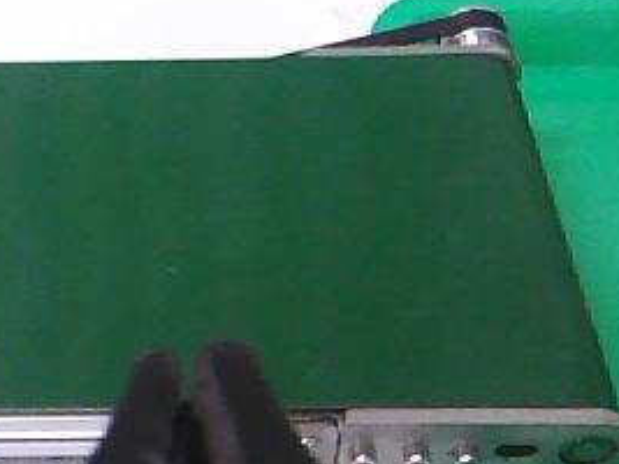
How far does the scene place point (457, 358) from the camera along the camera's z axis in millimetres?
337

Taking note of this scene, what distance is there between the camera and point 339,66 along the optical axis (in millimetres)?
415

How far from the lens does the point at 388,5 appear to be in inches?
21.67

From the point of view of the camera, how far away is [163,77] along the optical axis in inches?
15.99

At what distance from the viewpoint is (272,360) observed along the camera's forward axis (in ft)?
1.093

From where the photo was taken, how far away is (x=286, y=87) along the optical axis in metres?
0.407

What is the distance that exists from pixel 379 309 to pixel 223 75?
0.370 ft

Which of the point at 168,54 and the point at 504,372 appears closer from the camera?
the point at 504,372

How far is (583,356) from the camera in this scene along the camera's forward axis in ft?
1.115

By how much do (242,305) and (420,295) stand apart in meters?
0.054

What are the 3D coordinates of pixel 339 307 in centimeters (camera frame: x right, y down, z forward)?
(0.9, 2.2, 34.7)

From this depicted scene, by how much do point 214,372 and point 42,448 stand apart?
9.11 inches

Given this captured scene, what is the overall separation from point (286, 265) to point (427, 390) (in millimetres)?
58

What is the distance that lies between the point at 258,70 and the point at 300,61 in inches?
0.64

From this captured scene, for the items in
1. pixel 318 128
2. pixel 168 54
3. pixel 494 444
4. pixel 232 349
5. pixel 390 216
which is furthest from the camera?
pixel 168 54

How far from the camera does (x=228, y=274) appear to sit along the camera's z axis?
0.352 m

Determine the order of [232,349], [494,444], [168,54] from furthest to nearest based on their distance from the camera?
[168,54], [494,444], [232,349]

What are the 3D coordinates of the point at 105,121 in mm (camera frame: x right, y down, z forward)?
(-71, -38, 391)

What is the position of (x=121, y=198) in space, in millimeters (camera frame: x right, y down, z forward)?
(-61, -11, 369)

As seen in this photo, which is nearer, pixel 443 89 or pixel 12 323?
pixel 12 323

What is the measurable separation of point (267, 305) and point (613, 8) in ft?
0.815

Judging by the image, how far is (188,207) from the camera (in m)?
0.369

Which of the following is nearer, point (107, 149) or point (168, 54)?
point (107, 149)
